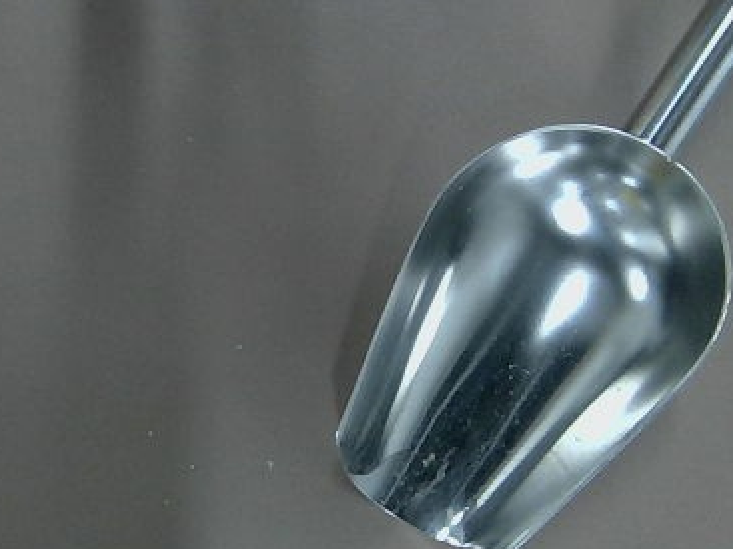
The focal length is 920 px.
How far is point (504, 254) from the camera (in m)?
0.303
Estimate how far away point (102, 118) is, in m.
0.337
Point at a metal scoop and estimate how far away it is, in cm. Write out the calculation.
Pixel: (548, 330)
Endpoints: (530, 131), (722, 323)
Size in the image = sqrt((722 - 530)^2 + (323 - 131)^2) = 272 px
Physical size ≈ 8.4 cm
Depth = focal length * physical size / size in the image = 920 * 8.4 / 272 = 28.4 cm
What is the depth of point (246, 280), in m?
0.331
